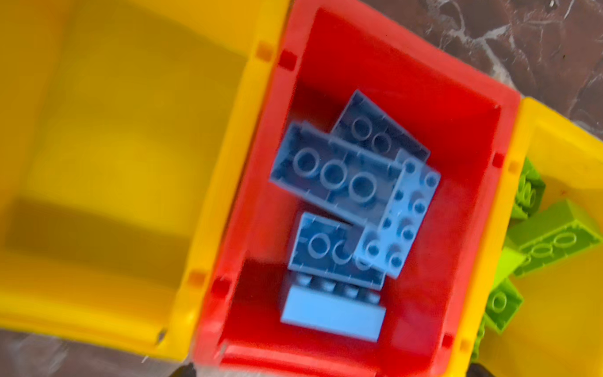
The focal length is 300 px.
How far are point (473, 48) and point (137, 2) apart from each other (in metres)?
0.23

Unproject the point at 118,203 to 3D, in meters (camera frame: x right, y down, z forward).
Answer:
(-0.106, 0.009, 0.185)

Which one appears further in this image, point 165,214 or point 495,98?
point 165,214

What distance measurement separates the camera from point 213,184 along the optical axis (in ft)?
0.40

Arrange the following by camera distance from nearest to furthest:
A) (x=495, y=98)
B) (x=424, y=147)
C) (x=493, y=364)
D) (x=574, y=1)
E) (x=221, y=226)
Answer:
1. (x=221, y=226)
2. (x=495, y=98)
3. (x=424, y=147)
4. (x=493, y=364)
5. (x=574, y=1)

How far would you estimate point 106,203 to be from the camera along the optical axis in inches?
7.25

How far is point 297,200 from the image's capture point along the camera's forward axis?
0.671 ft

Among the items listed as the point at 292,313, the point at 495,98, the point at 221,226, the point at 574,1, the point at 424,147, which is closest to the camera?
the point at 221,226

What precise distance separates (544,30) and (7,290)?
0.39 metres

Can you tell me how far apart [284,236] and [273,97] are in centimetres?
10.1

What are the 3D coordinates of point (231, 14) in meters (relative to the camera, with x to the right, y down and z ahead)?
(-0.034, -0.080, 0.159)

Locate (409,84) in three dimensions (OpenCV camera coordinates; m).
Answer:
(0.059, -0.052, 0.160)

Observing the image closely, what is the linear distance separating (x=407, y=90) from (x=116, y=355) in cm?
22.7

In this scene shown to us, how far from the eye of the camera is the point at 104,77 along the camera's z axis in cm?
18.5

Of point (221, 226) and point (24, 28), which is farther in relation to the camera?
point (24, 28)

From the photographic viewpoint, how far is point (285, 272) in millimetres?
200

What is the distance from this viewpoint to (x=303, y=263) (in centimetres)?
18.3

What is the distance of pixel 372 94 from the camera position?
187mm

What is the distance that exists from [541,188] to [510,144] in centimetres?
10.7

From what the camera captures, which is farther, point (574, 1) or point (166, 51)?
point (574, 1)

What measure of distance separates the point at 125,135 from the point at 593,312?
314 mm

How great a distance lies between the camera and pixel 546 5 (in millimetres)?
241

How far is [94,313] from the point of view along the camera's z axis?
0.14m
